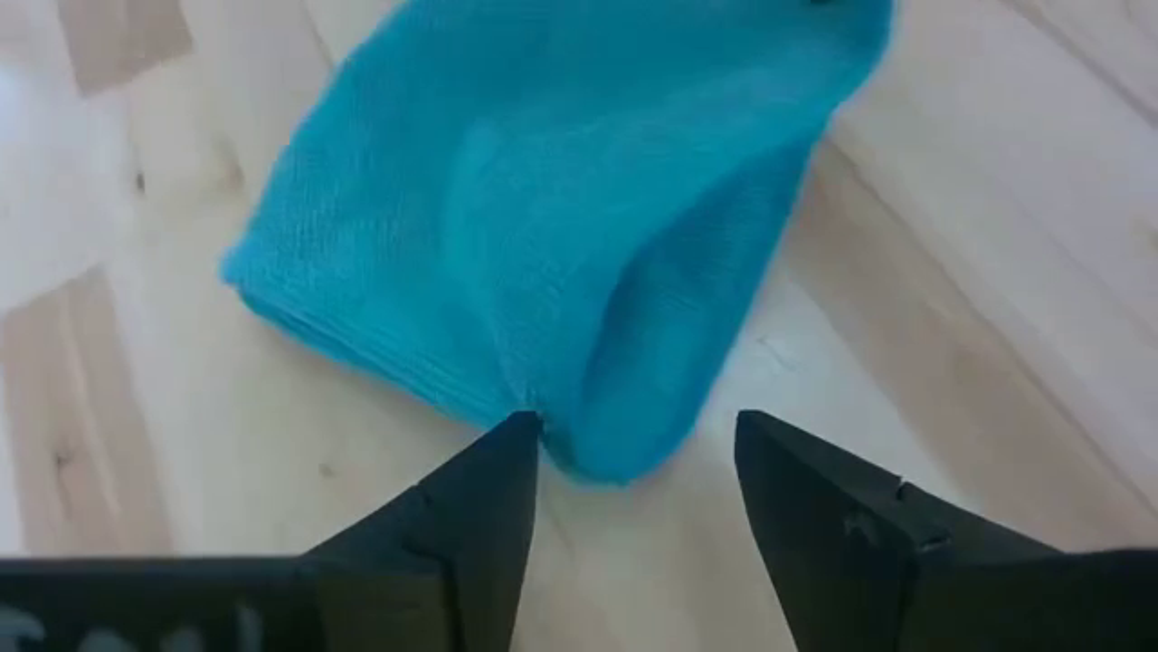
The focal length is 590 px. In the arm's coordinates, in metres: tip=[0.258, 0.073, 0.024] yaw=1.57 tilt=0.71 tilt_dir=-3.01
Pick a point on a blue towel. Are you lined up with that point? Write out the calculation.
Blue towel: at (509, 243)
Spot straight below the gripper: (639, 453)
Offset right in the image ≈ -0.031 m
Offset up in the image ≈ 0.052 m
Image right, in the arm's axes = (cos(yaw), sin(yaw)) = (cos(1.57), sin(1.57)) = (0.001, 1.000)
Image up, in the arm's axes = (-sin(yaw), cos(yaw)) = (-1.000, 0.001)
Move = offset right · image right + offset up · image up = -0.031 · (0.001, 1.000) + 0.052 · (-1.000, 0.001) = (-0.052, -0.031) m
Target = tip + move = (0.258, 0.073) + (-0.052, -0.031) = (0.206, 0.042) m
Distance to move = √((-0.052)² + (-0.031)²) = 0.061 m
Lined up (within 0.02 m)? 0.061 ≥ 0.02, so no
